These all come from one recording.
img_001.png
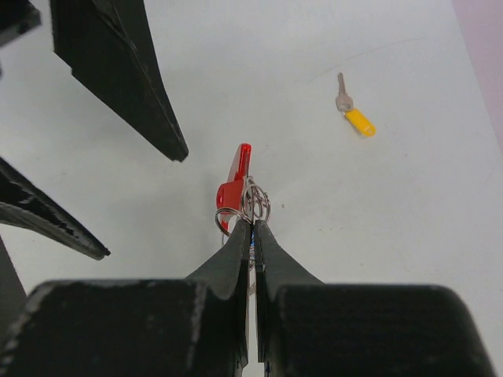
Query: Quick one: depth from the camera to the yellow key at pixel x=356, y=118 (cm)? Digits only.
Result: 39.1
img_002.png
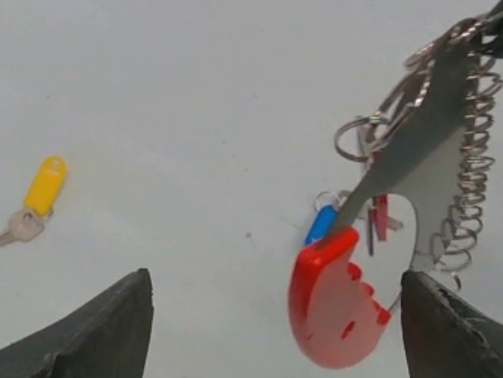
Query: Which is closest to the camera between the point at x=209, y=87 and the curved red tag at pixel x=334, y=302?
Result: curved red tag at pixel x=334, y=302
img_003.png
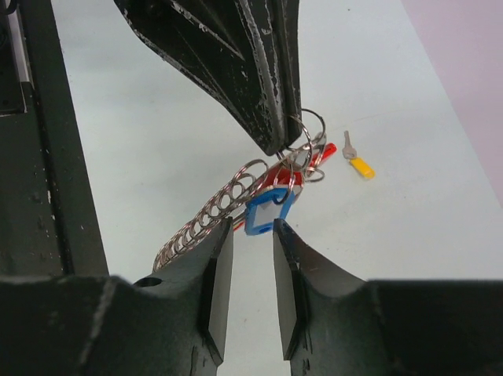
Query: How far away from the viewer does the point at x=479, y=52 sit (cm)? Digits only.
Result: 57.2
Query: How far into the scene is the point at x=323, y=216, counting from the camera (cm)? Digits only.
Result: 45.7
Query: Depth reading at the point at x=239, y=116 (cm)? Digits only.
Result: 12.5
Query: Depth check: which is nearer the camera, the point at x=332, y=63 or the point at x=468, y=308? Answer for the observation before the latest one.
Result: point at x=468, y=308
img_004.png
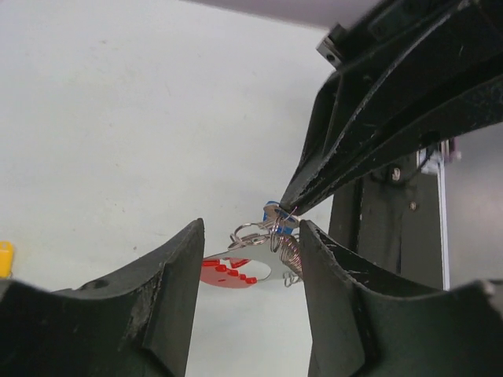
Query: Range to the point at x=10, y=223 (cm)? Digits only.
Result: 40.3
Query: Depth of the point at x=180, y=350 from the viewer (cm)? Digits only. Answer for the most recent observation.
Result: 10.3
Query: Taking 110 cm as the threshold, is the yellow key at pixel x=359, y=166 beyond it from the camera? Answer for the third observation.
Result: no
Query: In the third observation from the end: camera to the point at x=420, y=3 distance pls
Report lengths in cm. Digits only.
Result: 55.3
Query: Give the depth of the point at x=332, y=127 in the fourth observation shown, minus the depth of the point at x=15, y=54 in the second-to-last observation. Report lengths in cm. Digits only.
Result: -20.9
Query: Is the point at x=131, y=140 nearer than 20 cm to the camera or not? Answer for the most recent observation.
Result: no
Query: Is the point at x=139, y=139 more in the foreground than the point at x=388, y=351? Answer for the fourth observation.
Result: no
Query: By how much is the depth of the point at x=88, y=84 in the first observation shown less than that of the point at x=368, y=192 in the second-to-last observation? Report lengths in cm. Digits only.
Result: 35.3
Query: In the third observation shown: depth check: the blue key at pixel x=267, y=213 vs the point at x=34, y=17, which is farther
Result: point at x=34, y=17
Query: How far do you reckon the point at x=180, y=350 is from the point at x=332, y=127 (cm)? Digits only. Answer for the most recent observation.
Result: 12.6
